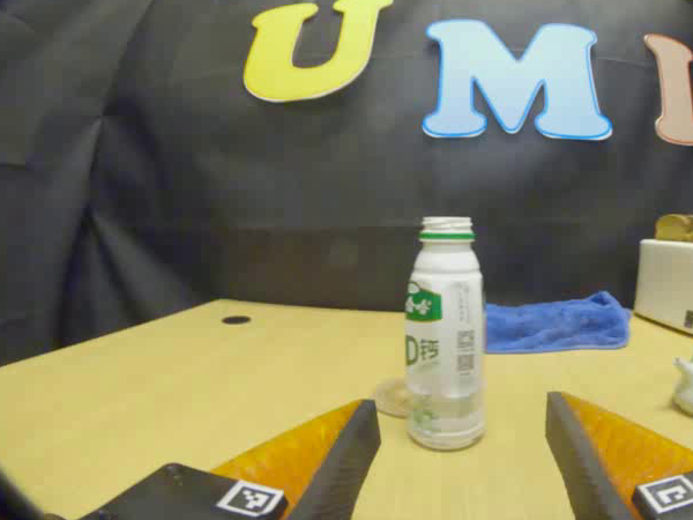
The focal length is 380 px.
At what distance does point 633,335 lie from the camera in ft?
1.507

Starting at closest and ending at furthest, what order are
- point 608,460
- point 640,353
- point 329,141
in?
point 608,460
point 640,353
point 329,141

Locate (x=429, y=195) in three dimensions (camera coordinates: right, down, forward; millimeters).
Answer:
(151, -136, 675)

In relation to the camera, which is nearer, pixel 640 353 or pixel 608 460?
pixel 608 460

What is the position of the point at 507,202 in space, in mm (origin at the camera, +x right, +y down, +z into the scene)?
(294, -121, 636)

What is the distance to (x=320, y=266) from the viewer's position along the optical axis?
764 millimetres

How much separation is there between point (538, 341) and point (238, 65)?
0.904m

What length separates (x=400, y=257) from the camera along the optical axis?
712 mm

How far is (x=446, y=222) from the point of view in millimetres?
261

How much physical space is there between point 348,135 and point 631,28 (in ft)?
2.389

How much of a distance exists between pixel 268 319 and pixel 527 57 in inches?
31.05

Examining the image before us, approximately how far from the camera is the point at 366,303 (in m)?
0.753

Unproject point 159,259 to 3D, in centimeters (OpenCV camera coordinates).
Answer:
(-49.2, 0.5, 87.4)

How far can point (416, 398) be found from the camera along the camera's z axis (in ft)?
0.923

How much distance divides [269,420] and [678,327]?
629 mm

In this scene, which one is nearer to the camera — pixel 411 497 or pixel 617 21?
pixel 411 497

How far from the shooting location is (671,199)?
1.775ft

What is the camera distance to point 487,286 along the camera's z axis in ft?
2.200

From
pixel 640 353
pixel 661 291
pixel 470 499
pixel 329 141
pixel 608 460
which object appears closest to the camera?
pixel 608 460

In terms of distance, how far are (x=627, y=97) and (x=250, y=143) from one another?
2.693 feet

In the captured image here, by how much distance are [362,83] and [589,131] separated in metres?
0.474

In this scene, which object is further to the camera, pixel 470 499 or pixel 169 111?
pixel 169 111

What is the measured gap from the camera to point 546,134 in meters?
0.593
